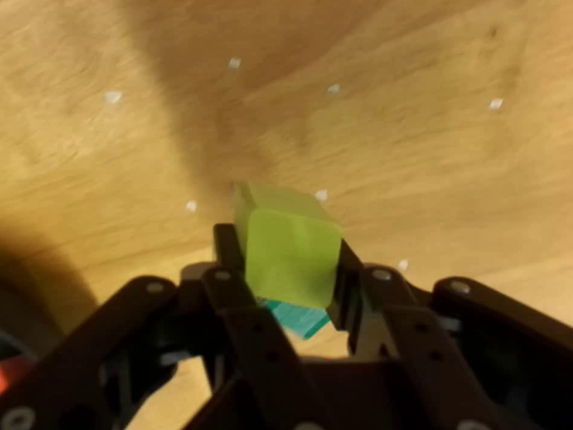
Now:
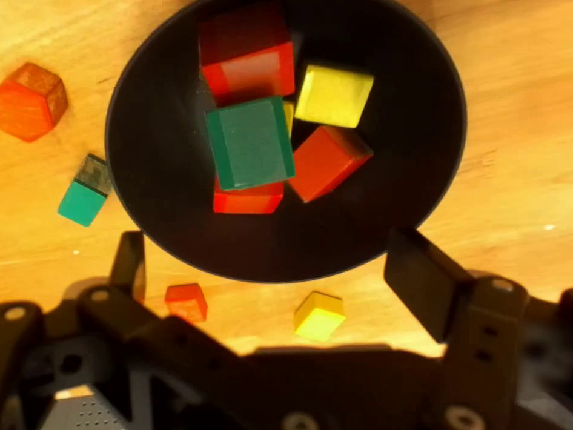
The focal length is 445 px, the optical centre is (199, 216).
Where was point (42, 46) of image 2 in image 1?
out of view
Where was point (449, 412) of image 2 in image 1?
on the gripper
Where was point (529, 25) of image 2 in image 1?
[140, 258]
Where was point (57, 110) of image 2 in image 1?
out of view
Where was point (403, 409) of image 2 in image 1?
on the gripper
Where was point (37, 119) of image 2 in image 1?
out of view
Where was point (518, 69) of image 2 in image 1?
hidden
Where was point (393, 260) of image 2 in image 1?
on the gripper
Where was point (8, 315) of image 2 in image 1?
on the gripper
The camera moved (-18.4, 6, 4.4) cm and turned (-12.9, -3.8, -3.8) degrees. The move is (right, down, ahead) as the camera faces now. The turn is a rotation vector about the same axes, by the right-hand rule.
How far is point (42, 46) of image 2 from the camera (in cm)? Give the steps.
In image 1: out of view, so can't triangulate
Depth ≈ 26.1 cm
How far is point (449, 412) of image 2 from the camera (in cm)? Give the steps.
In image 1: it moves with the camera, so can't triangulate
Depth ≈ 7.0 cm
